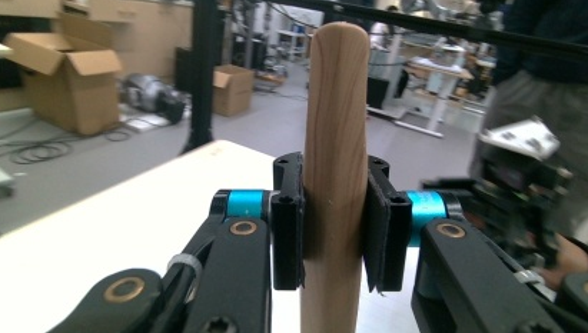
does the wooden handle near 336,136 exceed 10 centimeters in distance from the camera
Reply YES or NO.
NO
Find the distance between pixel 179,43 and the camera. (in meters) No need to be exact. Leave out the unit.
3.04
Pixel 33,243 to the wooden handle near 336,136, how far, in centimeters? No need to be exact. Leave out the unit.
48
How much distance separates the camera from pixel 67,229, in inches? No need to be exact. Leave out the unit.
17
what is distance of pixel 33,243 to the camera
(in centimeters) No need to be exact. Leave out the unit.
40
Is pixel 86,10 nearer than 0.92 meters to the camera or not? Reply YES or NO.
NO
